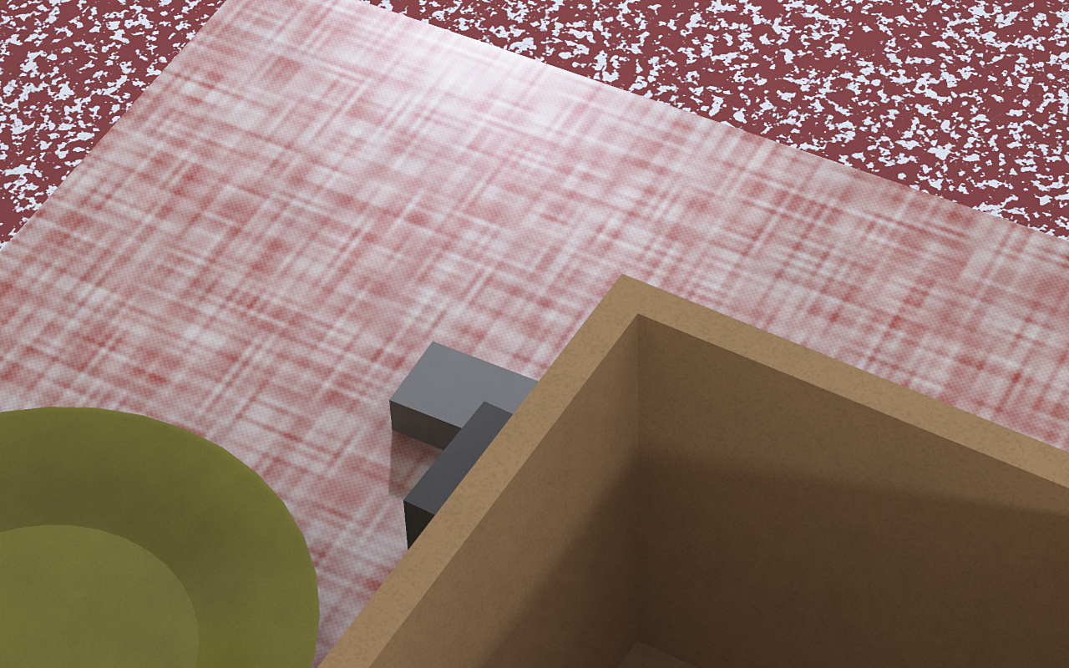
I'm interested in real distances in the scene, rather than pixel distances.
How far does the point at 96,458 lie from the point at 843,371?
0.32 metres

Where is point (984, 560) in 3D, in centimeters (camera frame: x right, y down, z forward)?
(13.6, 6.9, 88.9)

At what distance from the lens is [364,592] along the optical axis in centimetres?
104.1

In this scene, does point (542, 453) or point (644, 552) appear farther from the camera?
point (644, 552)

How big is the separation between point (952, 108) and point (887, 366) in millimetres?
1309

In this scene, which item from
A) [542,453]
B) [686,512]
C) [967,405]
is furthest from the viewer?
[967,405]

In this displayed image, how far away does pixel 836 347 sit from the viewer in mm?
1115

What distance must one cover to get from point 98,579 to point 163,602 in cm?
2.6

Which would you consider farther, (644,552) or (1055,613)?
(644,552)

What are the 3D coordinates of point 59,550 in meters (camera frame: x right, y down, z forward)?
(-0.170, 0.078, 1.052)

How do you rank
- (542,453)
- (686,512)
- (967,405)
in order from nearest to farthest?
(542,453) → (686,512) → (967,405)

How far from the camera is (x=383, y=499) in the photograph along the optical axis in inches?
42.12

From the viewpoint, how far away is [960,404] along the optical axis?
1.09m

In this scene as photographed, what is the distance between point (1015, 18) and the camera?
245.7 centimetres

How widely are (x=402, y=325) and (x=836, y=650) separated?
24.9cm

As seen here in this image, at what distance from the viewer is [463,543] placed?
83.8 centimetres

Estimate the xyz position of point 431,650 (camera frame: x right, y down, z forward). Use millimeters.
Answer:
(-30, 91, 847)

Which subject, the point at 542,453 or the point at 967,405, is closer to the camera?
the point at 542,453

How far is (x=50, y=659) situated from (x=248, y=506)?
0.09m

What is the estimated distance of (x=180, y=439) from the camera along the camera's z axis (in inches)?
42.01

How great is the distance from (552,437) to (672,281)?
10.97 inches

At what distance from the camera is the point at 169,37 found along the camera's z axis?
8.098 feet

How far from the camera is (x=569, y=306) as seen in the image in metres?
1.13
